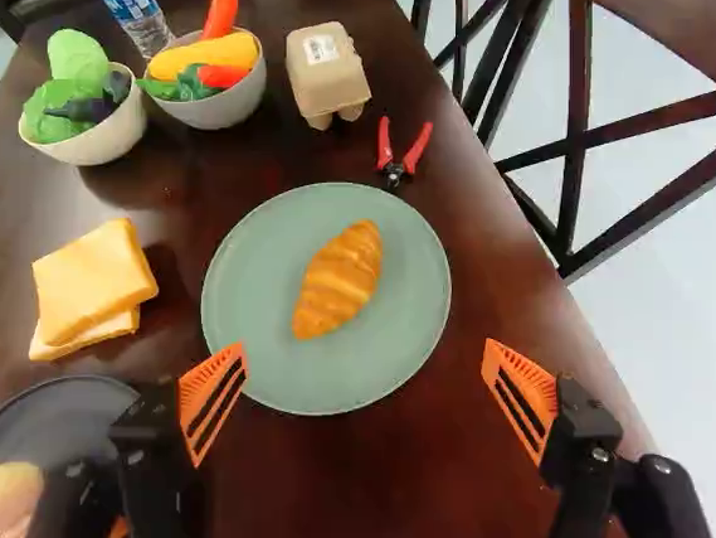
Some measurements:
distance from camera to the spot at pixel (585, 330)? 27.6 centimetres.
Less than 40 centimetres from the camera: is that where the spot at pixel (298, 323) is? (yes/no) Yes.
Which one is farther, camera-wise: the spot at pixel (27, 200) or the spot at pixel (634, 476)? The spot at pixel (27, 200).
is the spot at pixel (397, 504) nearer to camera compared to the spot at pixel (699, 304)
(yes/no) Yes.
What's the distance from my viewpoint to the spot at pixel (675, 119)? 37.0 centimetres.
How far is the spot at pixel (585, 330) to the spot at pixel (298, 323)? 27.1 centimetres.
